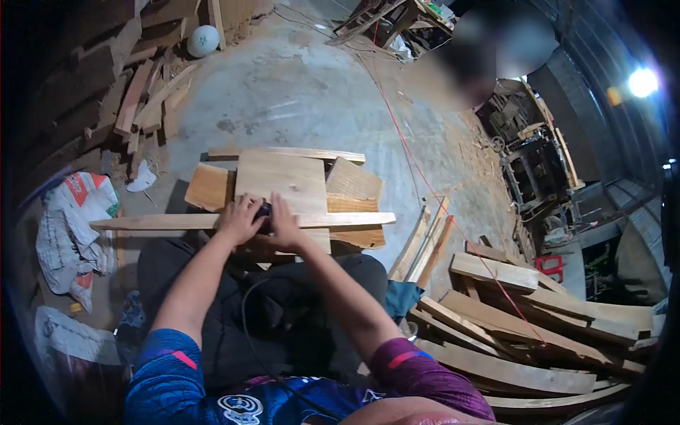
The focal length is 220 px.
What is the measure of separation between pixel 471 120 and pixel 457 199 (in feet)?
4.507

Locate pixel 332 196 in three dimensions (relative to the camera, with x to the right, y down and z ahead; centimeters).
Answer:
(-4.6, -6.7, 75.1)

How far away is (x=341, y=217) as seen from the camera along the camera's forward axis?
2.252 feet

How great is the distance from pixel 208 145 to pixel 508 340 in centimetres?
152.2

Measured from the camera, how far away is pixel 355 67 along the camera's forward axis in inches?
49.26

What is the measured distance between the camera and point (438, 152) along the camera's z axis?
54.55 inches

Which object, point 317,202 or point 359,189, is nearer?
point 317,202

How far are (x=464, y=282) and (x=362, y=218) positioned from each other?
0.845 meters

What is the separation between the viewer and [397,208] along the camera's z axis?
40.84 inches

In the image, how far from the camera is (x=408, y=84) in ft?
5.062

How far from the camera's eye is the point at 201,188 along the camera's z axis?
0.522 meters

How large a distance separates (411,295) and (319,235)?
469 millimetres

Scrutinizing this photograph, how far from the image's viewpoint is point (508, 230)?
1.802m

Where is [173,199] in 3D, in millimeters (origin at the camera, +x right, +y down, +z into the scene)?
(-580, -58, 566)

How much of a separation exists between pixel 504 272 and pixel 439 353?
0.566m

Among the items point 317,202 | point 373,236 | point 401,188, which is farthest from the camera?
point 401,188

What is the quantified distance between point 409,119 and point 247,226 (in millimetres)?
1274

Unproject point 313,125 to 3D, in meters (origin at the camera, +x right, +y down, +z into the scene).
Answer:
(-0.149, -0.417, 0.938)

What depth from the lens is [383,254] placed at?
919mm

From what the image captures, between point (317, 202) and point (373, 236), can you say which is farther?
point (373, 236)

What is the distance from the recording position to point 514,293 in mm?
820

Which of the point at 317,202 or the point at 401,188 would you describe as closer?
the point at 317,202

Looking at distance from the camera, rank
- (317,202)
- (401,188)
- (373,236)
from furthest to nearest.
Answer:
(401,188) → (373,236) → (317,202)
